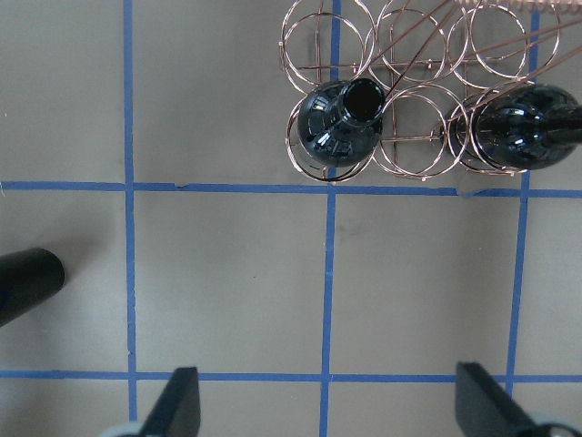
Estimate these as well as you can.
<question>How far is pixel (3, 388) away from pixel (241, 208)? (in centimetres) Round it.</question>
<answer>roughly 38 centimetres</answer>
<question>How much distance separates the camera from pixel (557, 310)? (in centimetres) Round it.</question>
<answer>roughly 53 centimetres</answer>
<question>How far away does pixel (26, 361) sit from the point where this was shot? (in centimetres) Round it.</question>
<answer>roughly 52 centimetres</answer>
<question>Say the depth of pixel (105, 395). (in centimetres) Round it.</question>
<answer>roughly 53 centimetres</answer>
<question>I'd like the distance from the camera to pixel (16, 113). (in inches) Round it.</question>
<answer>roughly 19 inches</answer>
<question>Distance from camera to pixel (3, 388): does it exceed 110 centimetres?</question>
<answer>no</answer>
